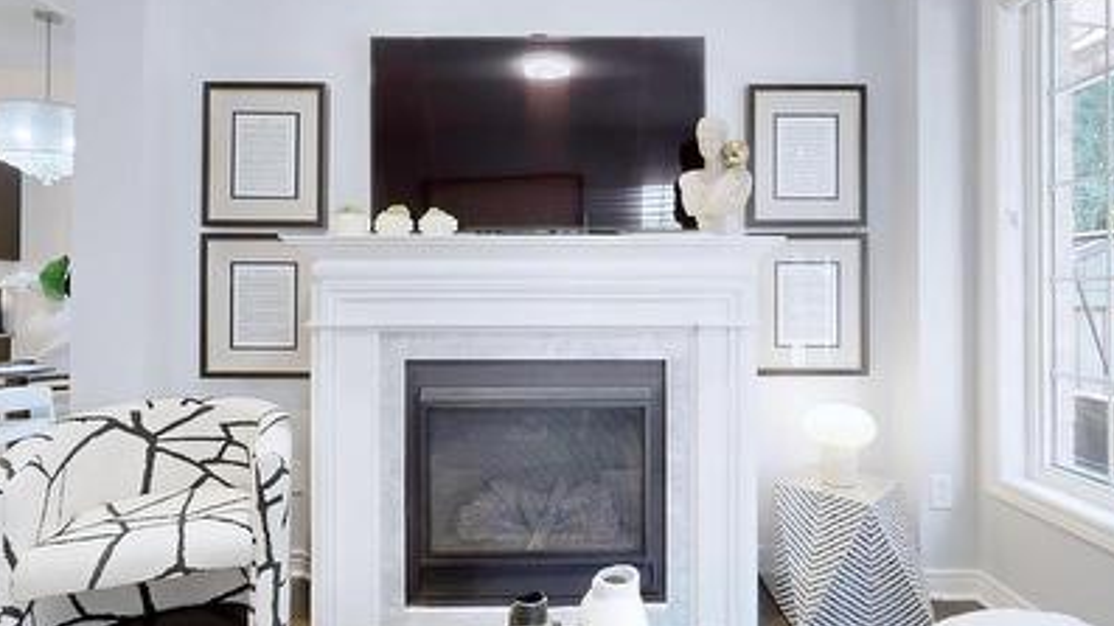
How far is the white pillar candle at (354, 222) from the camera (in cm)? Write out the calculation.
Endpoints: (331, 221), (371, 221)
Real size: about 13.8 cm
Size in the image = 371 - 331 = 40 px
Focal length: about 750 px
Depth = focal length * real size / size in the image = 750 * 13.8 / 40 = 258.8 cm
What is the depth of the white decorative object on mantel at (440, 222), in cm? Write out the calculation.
Endpoints: (417, 222), (458, 222)
Real size: about 14.2 cm
Size in the image = 458 - 417 = 41 px
Depth = focal length * real size / size in the image = 750 * 14.2 / 41 = 259.8 cm
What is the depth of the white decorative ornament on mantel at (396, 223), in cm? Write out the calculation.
Endpoints: (373, 222), (415, 222)
Real size: about 14.3 cm
Size in the image = 415 - 373 = 42 px
Depth = focal length * real size / size in the image = 750 * 14.3 / 42 = 255.4 cm
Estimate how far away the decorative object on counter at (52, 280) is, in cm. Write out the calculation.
Endpoints: (60, 255), (59, 300)
Real size: about 26.2 cm
Size in the image = sqrt((60 - 59)^2 + (300 - 255)^2) = 45 px
Depth = focal length * real size / size in the image = 750 * 26.2 / 45 = 436.7 cm
